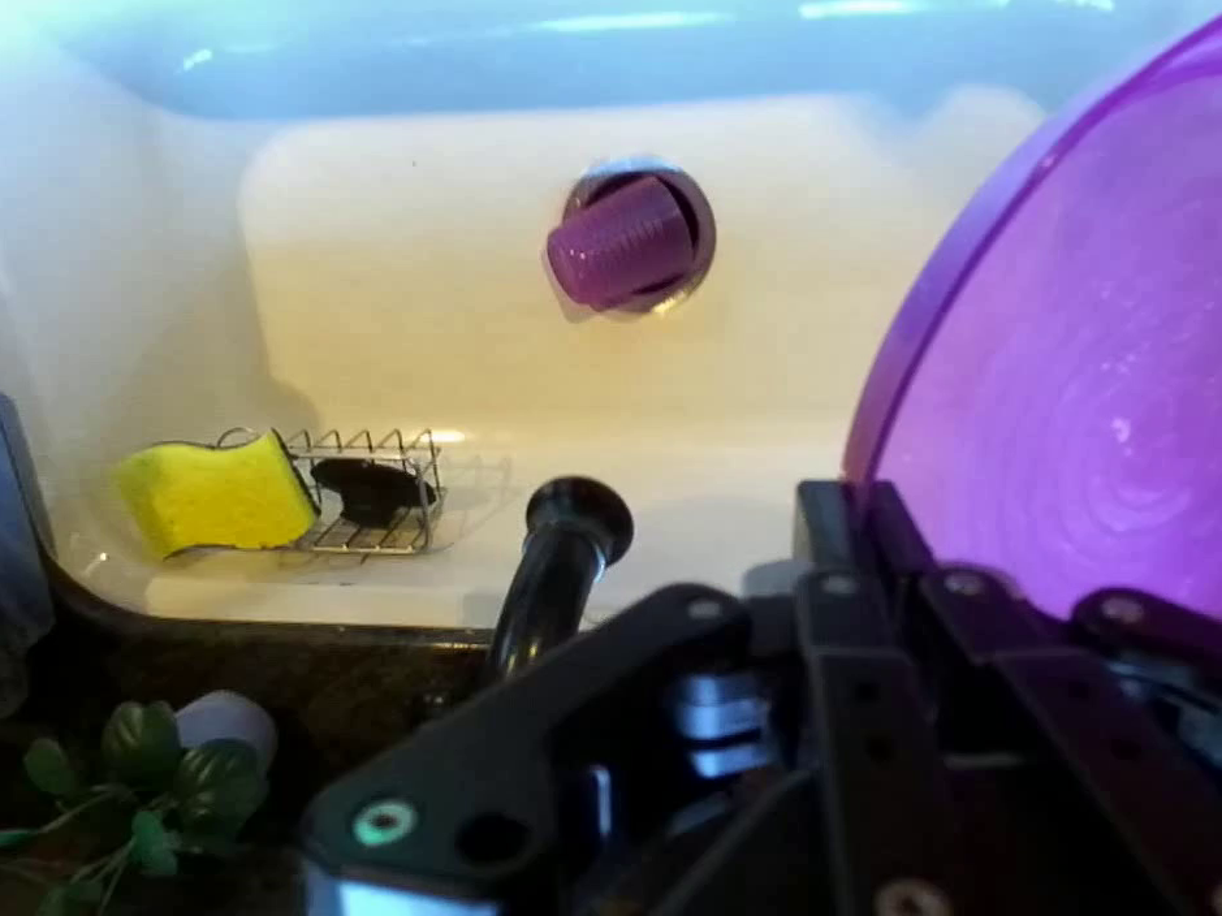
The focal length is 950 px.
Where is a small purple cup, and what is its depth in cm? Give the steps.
Position in the image: (620, 243)
Opposite edges: (555, 279), (684, 214)
Span in pixels = sqrt((684 - 555)^2 + (279 - 214)^2) = 144 px
Physical span: about 10.2 cm
Depth = focal length * physical span / span in pixels = 950 * 10.2 / 144 = 67.3 cm
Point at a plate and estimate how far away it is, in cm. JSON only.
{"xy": [1171, 332], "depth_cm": 19.7}
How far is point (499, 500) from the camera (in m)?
0.712
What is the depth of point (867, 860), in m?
0.072
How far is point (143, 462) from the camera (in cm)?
61.8
